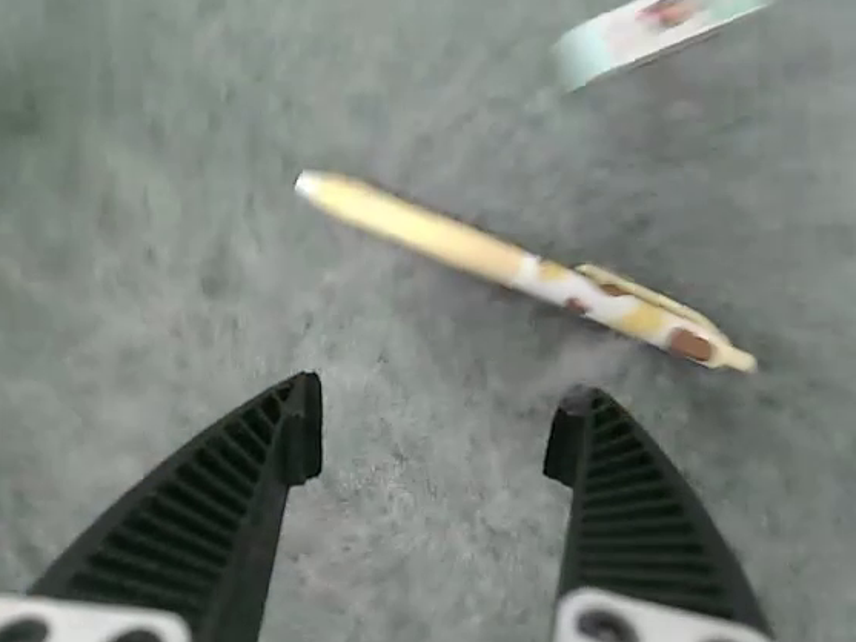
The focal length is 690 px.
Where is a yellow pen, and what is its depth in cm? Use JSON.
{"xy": [517, 269], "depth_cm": 20.4}
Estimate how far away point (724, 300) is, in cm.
21.7
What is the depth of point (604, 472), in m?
0.104
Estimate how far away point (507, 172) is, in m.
0.212
